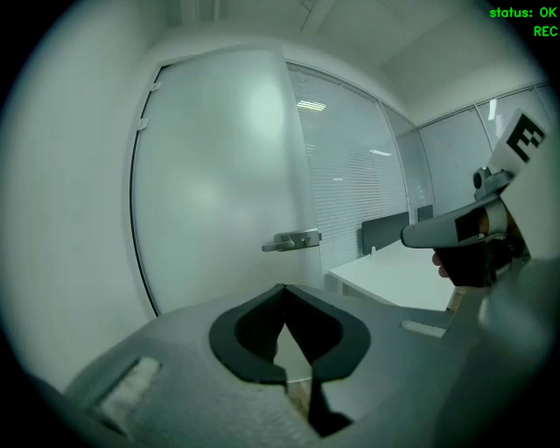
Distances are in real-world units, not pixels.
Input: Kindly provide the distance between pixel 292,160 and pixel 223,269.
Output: 66.3cm
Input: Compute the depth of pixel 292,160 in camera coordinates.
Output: 67.7cm
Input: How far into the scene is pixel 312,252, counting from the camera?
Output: 71.5cm
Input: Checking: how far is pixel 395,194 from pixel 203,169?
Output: 146.1cm
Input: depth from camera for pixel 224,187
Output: 57.9cm
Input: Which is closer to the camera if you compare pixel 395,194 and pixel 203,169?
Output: Pixel 203,169
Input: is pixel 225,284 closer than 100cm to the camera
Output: Yep
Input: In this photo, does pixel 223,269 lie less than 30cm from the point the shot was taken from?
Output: Nope
